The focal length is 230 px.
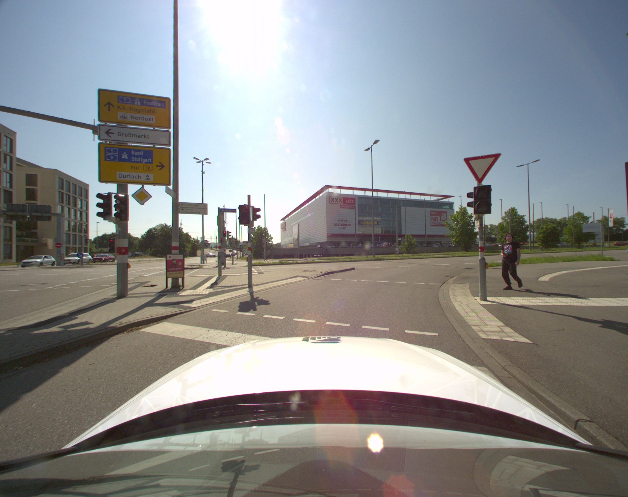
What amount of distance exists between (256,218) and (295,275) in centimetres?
369

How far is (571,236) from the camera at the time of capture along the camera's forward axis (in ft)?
220

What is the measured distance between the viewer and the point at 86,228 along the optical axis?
72.0 m

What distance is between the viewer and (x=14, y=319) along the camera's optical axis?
16.8 feet

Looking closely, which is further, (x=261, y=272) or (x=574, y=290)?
(x=261, y=272)

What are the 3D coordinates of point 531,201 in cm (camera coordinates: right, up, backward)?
(2895, 612, -3198)

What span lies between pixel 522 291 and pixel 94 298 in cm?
1297

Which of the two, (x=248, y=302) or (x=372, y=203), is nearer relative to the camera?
(x=248, y=302)

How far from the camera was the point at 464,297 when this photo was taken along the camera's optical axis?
6.77 m

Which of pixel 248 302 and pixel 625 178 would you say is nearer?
pixel 248 302

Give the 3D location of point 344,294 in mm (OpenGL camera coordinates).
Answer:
(828, -1467, -7423)

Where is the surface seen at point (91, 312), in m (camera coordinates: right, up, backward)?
(-5.32, -1.51, -5.50)

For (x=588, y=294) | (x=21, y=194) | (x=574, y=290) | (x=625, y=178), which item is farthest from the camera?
(x=21, y=194)

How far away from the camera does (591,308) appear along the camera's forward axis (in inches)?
197

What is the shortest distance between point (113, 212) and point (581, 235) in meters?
96.2

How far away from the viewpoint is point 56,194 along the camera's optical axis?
195ft

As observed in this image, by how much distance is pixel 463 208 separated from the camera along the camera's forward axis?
2078 inches

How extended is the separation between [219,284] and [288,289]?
3.24 meters

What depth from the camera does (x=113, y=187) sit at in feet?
23.9

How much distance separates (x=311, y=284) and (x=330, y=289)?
1207 millimetres

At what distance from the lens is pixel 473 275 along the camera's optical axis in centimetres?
1038

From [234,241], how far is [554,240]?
255 feet

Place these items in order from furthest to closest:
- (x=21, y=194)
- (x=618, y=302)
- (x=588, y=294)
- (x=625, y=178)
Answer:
(x=21, y=194), (x=625, y=178), (x=588, y=294), (x=618, y=302)
